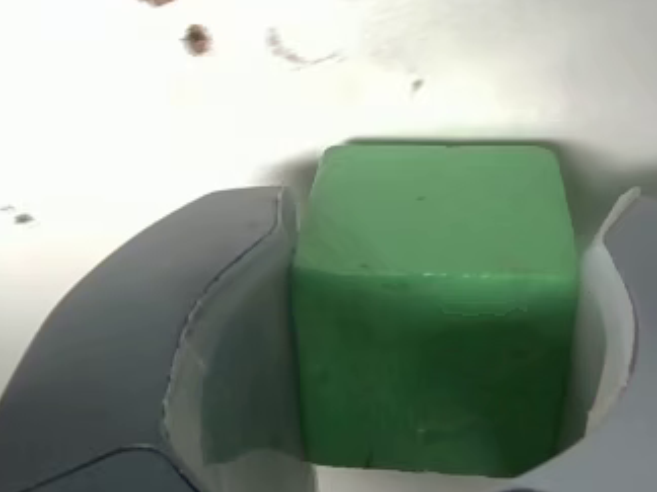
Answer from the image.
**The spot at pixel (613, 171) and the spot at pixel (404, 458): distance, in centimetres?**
6.6

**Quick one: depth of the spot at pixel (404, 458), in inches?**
4.8

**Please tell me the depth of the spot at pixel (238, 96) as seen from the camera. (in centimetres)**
14.9

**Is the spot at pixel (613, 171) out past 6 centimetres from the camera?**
yes

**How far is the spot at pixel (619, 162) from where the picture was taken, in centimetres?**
14.5

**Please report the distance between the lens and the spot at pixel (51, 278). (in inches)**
7.1

